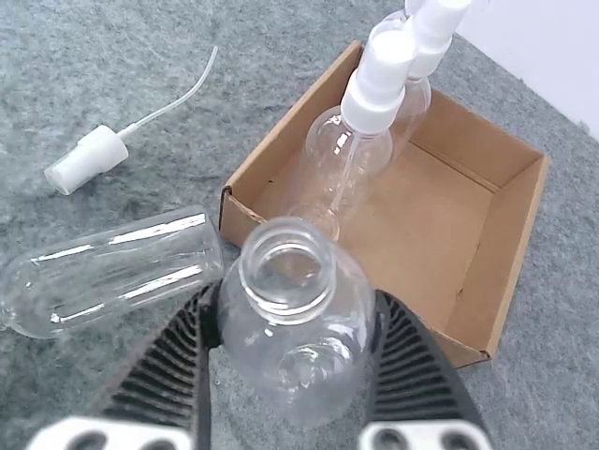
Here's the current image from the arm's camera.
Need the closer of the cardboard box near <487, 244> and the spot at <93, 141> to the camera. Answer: spot at <93, 141>
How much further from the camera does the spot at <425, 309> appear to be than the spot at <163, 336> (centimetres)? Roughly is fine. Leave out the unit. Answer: 17
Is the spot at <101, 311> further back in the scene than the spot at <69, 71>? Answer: No
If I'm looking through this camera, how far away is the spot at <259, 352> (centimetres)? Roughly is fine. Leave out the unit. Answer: 11
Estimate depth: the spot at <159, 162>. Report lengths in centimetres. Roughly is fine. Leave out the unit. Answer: 27
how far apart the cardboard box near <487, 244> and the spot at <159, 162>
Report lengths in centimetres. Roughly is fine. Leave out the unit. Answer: 23
